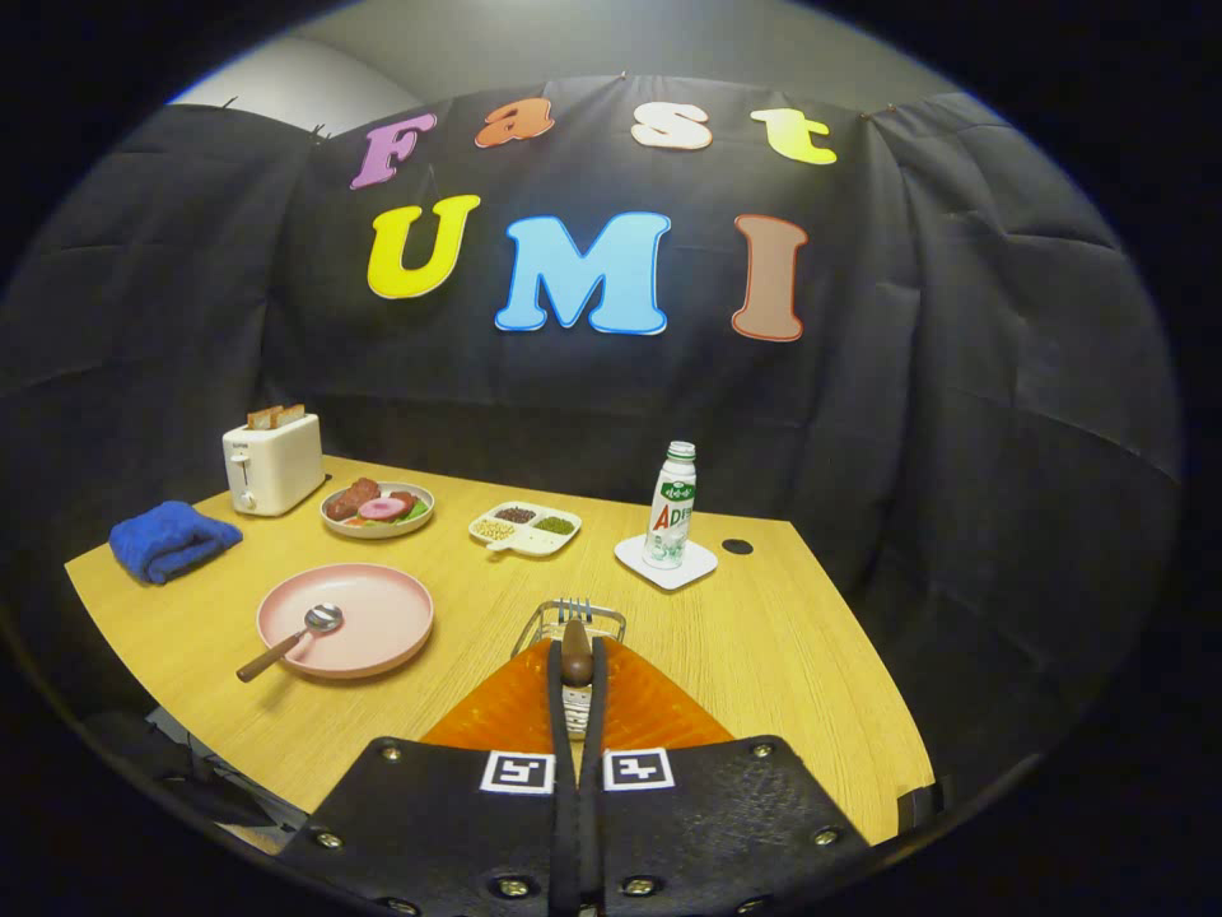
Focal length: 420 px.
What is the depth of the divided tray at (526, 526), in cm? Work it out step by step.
True size: about 16.7 cm
Edges: (474, 521), (574, 536)
Apparent size = sqrt((574 - 474)^2 + (536 - 521)^2) = 101 px
Depth = focal length * true size / apparent size = 420 * 16.7 / 101 = 69.4 cm
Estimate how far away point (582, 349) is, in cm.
76.3
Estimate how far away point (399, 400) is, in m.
0.89
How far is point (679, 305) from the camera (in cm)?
69.3
